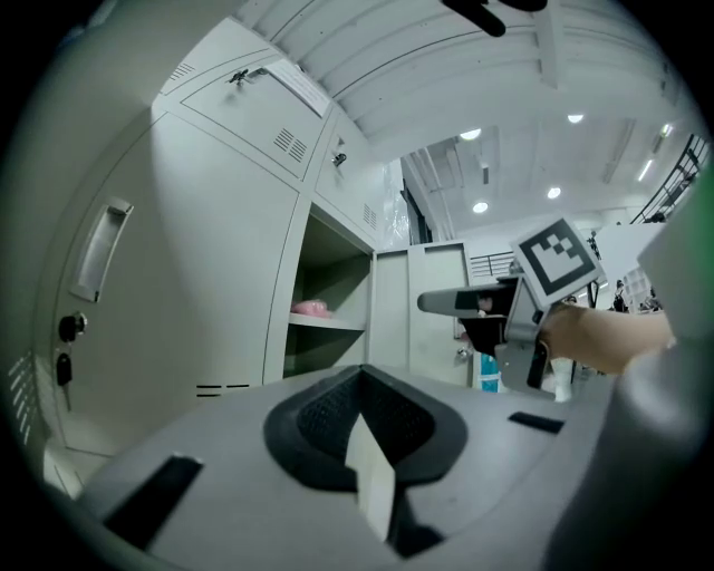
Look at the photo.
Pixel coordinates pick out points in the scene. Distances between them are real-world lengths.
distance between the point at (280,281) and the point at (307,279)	51 centimetres
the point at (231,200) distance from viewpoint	18 centimetres
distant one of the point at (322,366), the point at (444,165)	the point at (444,165)
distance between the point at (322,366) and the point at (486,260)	618 centimetres
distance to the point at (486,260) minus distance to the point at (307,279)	405 centimetres
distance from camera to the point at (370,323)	44 centimetres
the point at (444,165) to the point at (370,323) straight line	486 centimetres
